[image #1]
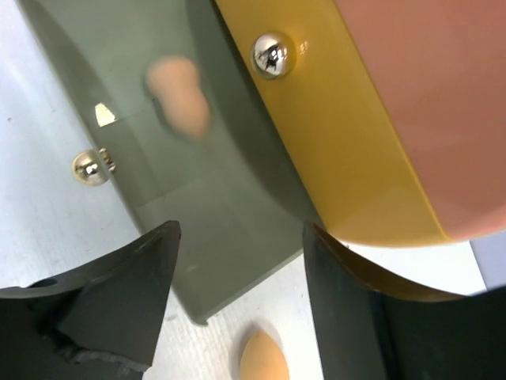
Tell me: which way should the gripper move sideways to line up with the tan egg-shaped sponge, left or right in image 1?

left

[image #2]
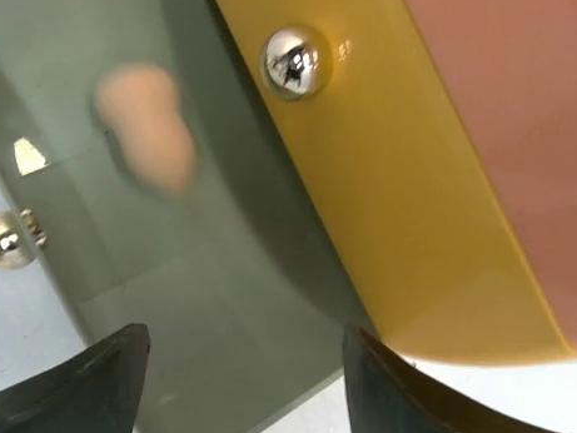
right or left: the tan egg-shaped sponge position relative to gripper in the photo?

left

